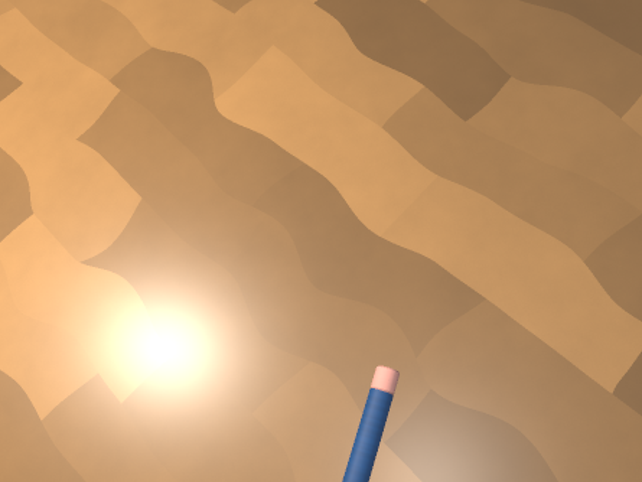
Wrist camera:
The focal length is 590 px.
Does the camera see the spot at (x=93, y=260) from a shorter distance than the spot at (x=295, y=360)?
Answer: no
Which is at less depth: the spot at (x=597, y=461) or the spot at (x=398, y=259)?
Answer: the spot at (x=597, y=461)
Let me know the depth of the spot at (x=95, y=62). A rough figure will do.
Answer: 0.51 metres
